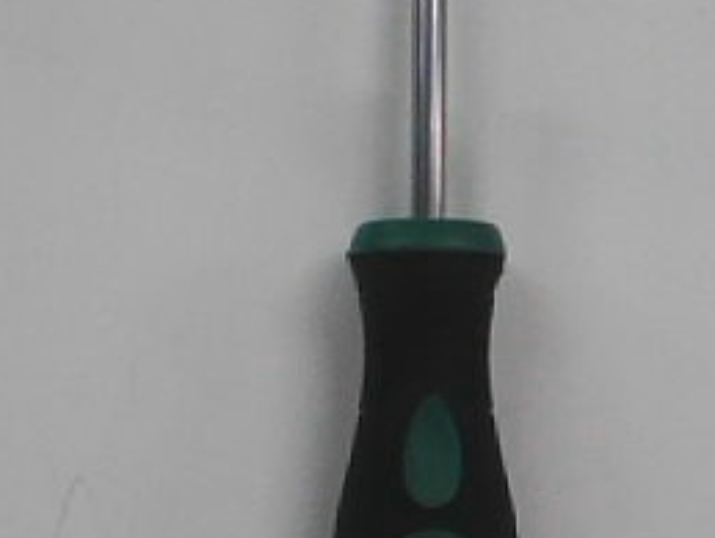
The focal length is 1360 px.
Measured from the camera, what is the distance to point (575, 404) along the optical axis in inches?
9.08

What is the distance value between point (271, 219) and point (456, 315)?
3.8cm

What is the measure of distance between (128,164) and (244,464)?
5.3cm

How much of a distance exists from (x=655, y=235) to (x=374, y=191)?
0.048 metres

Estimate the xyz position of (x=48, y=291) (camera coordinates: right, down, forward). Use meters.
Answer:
(-0.050, 0.004, 0.230)

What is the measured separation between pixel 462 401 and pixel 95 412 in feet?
0.202

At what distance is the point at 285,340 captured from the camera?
0.231 m

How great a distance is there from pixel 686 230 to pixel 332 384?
66 mm

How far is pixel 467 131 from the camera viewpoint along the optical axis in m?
0.232

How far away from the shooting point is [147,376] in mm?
230

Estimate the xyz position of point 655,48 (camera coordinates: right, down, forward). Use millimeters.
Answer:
(51, -38, 232)

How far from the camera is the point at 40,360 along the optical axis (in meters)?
0.230

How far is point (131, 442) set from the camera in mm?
230

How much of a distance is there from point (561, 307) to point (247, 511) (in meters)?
0.063

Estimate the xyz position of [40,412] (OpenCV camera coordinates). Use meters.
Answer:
(-0.052, 0.024, 0.230)

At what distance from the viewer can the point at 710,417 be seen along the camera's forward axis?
0.755 ft

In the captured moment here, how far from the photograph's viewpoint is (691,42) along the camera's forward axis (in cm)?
23.2

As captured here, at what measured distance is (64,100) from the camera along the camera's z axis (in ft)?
0.758
